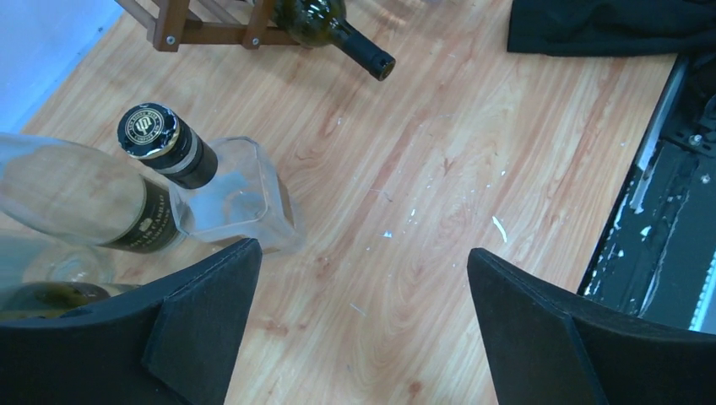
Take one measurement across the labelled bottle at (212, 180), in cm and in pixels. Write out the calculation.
Real size ≈ 7.3 cm
Edges: (171, 209), (260, 147)
Size in the image = √((260 − 171)² + (209 − 147)²) = 108 px
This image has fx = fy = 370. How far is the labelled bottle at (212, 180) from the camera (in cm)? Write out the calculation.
Depth = focal length × real size ÷ size in the image = 370 × 7.3 ÷ 108 = 25.0 cm
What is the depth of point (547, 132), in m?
0.47
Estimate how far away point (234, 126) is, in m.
0.47
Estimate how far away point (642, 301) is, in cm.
41.9
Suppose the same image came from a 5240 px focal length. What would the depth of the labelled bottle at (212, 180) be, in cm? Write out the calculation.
Depth = focal length × real size ÷ size in the image = 5240 × 7.3 ÷ 108 = 354.2 cm
